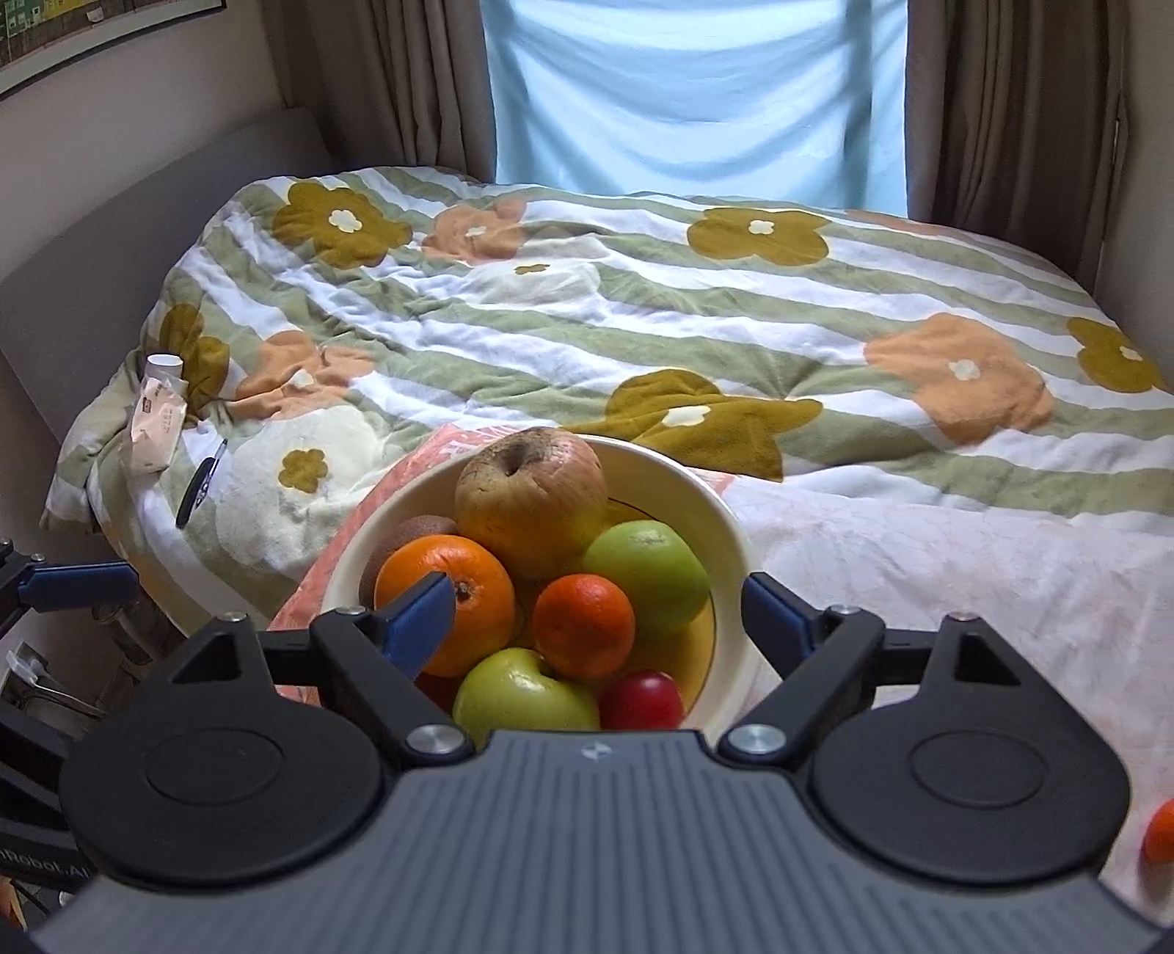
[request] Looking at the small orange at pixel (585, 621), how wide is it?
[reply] A gripper closing on the small orange at pixel (585, 621) needs an opening of about 3.7 cm.
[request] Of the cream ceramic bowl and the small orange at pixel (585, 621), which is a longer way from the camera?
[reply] Between the cream ceramic bowl and the small orange at pixel (585, 621), the one lying at greater depth is the cream ceramic bowl.
